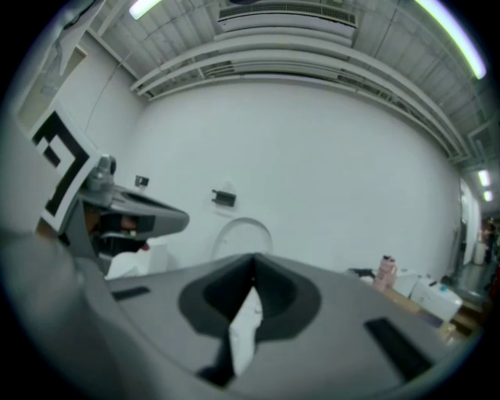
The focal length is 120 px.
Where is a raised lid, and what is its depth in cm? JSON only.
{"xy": [242, 233], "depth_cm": 68.8}
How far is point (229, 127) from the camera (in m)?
1.026
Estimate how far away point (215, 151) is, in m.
1.014
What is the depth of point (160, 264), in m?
0.713
